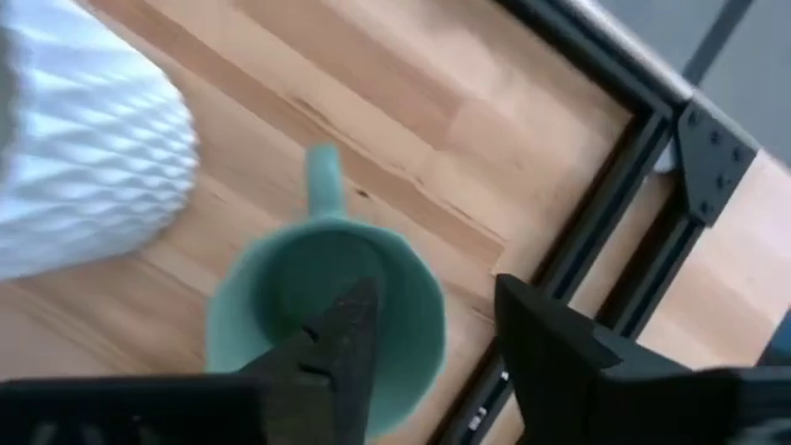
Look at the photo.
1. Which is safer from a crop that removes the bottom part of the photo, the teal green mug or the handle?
the handle
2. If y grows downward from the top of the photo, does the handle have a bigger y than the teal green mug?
no
